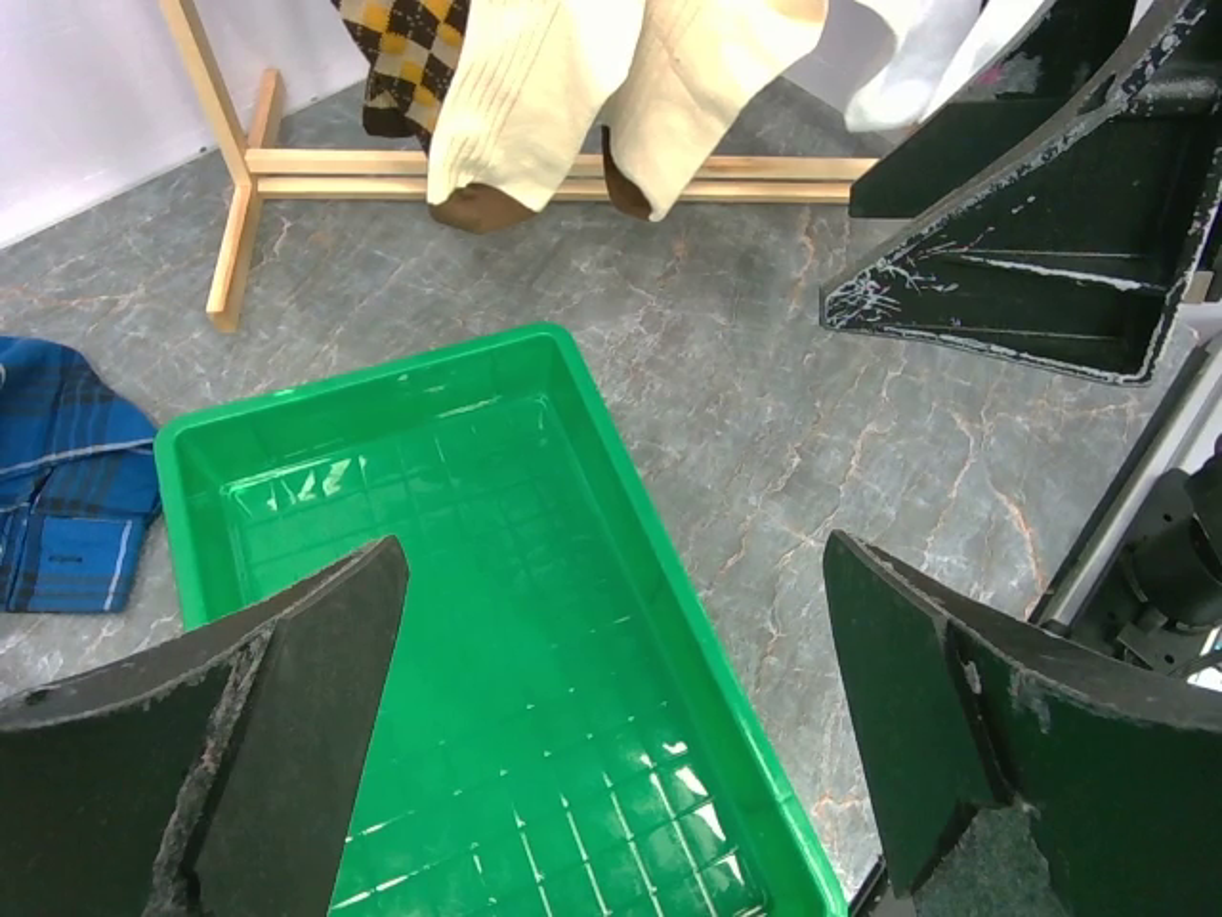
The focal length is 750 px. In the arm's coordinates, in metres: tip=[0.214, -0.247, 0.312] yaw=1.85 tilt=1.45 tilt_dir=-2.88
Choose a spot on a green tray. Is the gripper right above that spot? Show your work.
Green tray: pixel (569, 763)
Where the gripper would land: (568, 793)
Error right in the picture ≈ 0.000 m
Error up in the picture ≈ 0.015 m
Picture right, in the arm's axes = (cos(yaw), sin(yaw)) = (cos(1.85), sin(1.85)) = (-0.276, 0.961)
Picture up, in the arm's axes = (-sin(yaw), cos(yaw)) = (-0.961, -0.276)
Move = error right * picture right + error up * picture up = 0.000 * (-0.276, 0.961) + 0.015 * (-0.961, -0.276) = (-0.014, -0.004) m
New position = tip + move = (0.214, -0.247) + (-0.014, -0.004) = (0.200, -0.251) m
Distance to move = sqrt((-0.014)^2 + (-0.004)^2) = 0.015 m
Lined up (within 0.02 m)? 0.015 < 0.02, so yes
